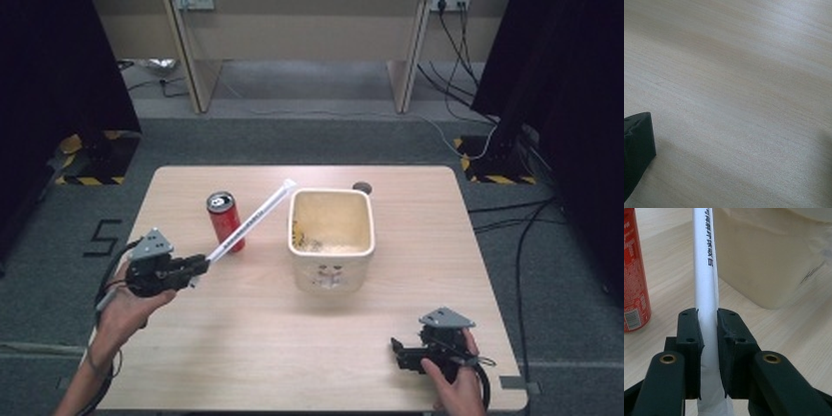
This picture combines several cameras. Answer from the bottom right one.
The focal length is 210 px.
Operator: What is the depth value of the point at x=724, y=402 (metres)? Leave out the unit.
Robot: 0.086
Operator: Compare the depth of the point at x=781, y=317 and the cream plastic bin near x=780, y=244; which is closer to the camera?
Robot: cream plastic bin near x=780, y=244
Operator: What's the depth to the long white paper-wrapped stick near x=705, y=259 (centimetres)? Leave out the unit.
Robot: 13.1
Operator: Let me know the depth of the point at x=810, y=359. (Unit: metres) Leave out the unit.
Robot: 0.264
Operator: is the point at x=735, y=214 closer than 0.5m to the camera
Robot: Yes
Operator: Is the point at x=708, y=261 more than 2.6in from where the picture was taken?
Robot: Yes
